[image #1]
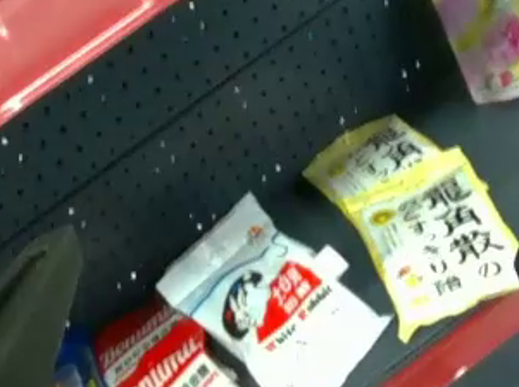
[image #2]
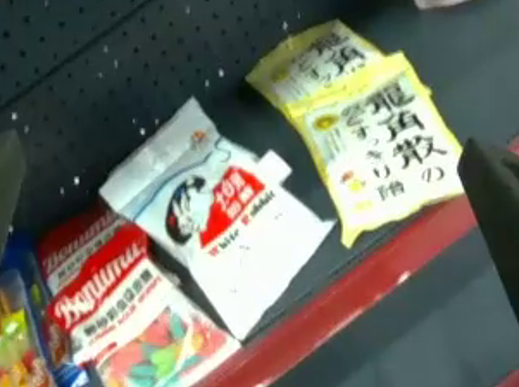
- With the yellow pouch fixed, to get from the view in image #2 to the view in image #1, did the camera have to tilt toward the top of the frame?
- Yes
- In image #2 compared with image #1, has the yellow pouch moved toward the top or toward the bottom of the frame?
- Toward the top
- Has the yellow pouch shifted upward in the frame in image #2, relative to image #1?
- Yes
